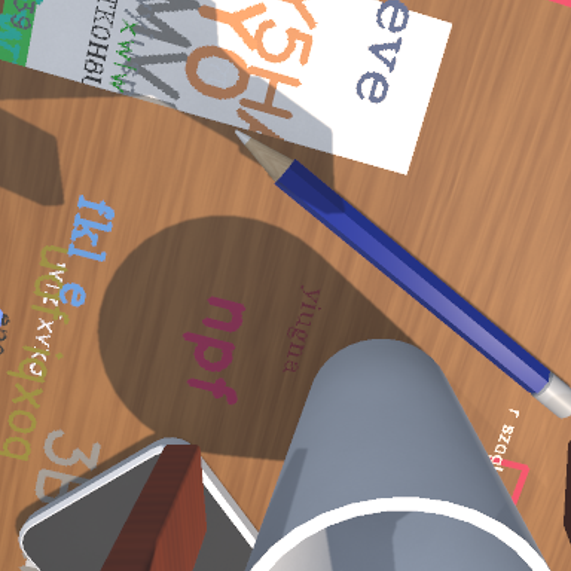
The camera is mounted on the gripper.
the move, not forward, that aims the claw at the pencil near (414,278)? 1.0 centimetres to the right, 0.2 centimetres up
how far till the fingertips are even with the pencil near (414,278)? Roughly 11.0 centimetres
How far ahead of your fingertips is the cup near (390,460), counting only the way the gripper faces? Roughly 2.7 centimetres
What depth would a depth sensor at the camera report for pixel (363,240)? Roughly 23.6 centimetres
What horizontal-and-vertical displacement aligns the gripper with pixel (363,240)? 0.6 centimetres to the left, 1.6 centimetres up
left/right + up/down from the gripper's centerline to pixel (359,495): 0.5 centimetres to the left, 1.1 centimetres down
